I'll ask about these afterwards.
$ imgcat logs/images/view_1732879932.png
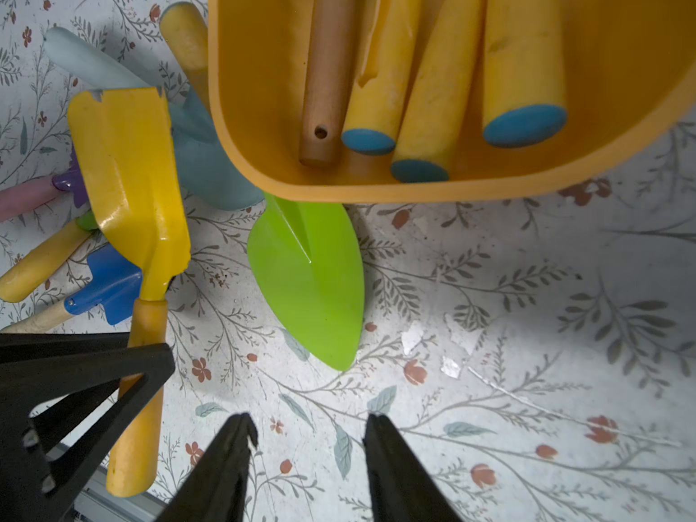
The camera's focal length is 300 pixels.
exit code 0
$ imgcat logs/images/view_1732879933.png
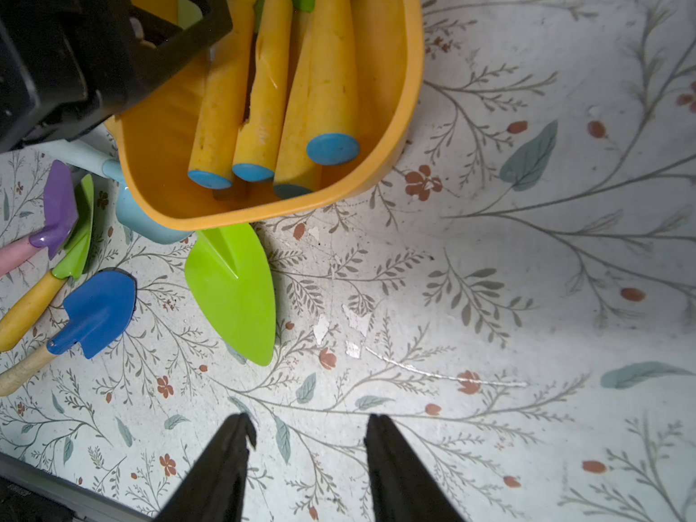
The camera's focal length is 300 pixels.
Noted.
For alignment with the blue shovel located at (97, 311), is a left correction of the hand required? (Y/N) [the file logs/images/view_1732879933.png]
Y.
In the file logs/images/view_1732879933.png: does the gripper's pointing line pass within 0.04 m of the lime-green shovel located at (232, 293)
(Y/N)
N.
